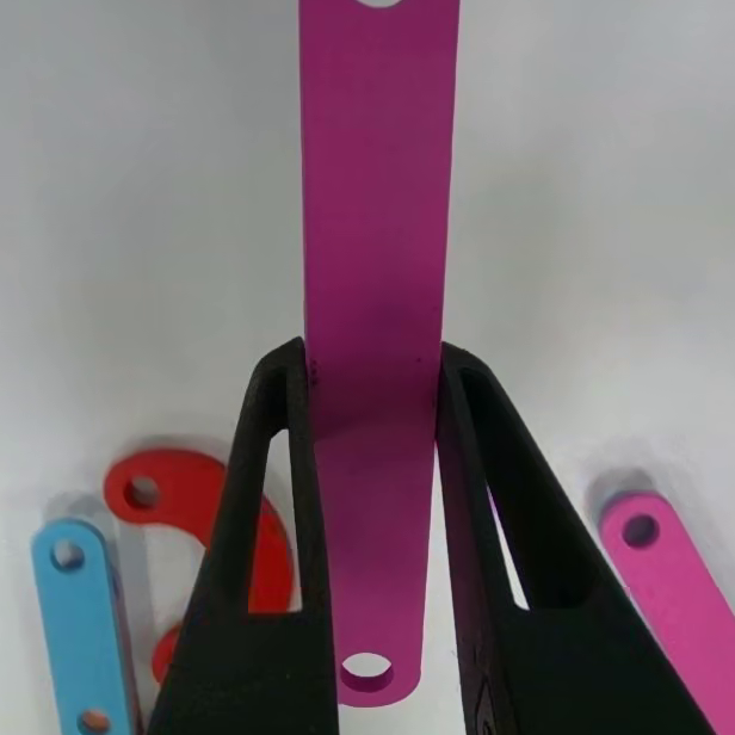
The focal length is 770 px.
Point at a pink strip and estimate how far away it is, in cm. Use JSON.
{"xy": [358, 395], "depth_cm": 12.2}
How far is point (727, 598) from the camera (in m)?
0.21
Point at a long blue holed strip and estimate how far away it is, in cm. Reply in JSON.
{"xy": [78, 600], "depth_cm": 20.9}
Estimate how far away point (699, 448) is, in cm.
20.2
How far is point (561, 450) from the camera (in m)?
0.20
